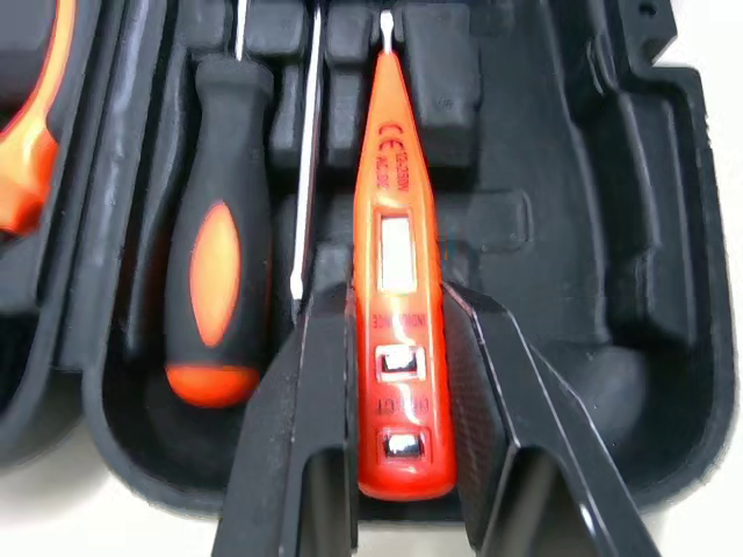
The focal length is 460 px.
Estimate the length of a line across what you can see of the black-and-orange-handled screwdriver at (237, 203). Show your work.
Actual size ≈ 2.3 cm
Edge pixels: (182, 201), (269, 205)
Size in pixels = √((269 − 182)² + (205 − 201)²) = 87 px
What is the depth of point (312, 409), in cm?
6.2
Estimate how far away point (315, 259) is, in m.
0.12
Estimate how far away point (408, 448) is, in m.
0.08
